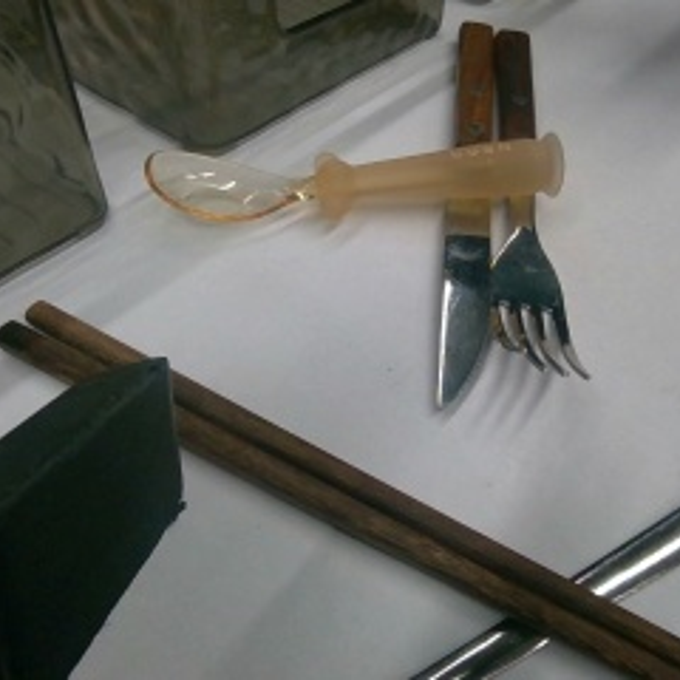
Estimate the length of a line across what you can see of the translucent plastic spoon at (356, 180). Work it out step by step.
Actual size ≈ 12.9 cm
Edge pixels: (155, 189), (562, 171)
Size in the image = sqrt((562 - 155)^2 + (189 - 171)^2) = 407 px
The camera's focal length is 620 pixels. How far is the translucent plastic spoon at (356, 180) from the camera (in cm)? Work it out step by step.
Distance from the camera = focal length * actual size / size in the image = 620 * 12.9 / 407 = 19.7 cm
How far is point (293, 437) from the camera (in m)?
0.142
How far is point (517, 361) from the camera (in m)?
0.170
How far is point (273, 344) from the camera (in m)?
0.164
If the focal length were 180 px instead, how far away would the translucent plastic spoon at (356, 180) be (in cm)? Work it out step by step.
Distance from the camera = focal length * actual size / size in the image = 180 * 12.9 / 407 = 5.7 cm
